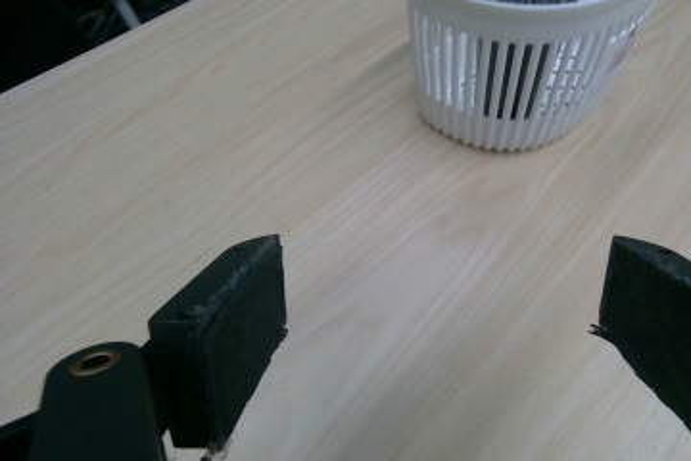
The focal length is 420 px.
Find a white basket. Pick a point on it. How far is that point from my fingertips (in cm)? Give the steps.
Where the fingertips would meet: at (442, 258), depth: about 11.4 cm
White basket: at (519, 58), depth: about 20.3 cm
Forward = object depth - fingertip depth = 20.3 - 11.4 = 8.9 cm
Right of the fingertips: about 4.5 cm
Down from the fingertips: about -9.2 cm
Distance = sqrt(forward^2 + right^2 + down^2) = sqrt(8.9^2 + 4.5^2 + (-9.2)^2) = 13.6 cm
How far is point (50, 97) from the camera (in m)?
0.328
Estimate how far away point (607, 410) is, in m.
0.188
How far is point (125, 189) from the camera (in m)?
0.272
